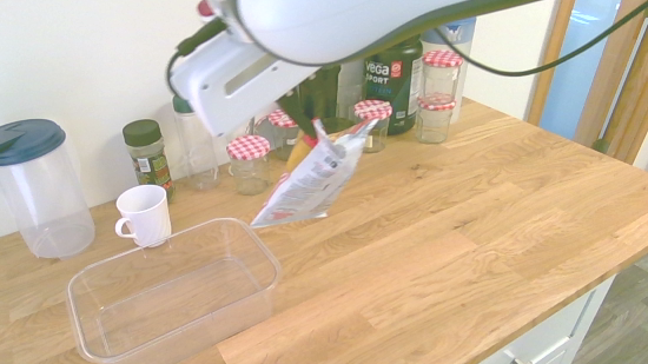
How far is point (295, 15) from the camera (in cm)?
21.5
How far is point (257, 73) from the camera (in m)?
0.40
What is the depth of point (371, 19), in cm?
21.4
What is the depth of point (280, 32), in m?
0.23
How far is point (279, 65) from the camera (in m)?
0.41
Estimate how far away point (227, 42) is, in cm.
37.7
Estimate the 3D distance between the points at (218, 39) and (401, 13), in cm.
20.1
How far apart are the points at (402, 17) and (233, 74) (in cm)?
20.5
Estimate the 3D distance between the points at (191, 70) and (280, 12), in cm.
17.8
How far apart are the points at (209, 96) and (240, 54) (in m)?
0.04
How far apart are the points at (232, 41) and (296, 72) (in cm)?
7.5
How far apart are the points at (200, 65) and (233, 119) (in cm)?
6.5
